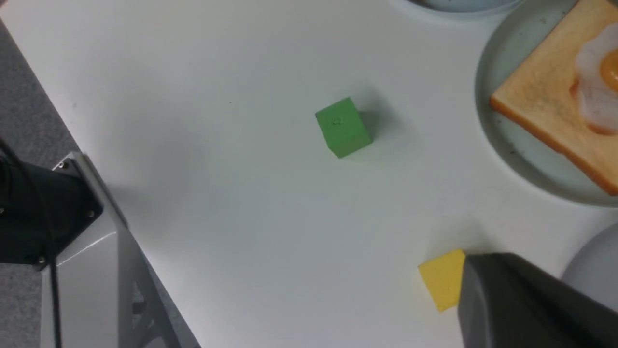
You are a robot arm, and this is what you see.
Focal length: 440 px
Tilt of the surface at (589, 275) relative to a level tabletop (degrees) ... 12
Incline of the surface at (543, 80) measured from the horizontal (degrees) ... 1
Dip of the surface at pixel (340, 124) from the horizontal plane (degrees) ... 2
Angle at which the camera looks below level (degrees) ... 67
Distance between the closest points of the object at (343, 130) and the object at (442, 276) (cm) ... 11.4
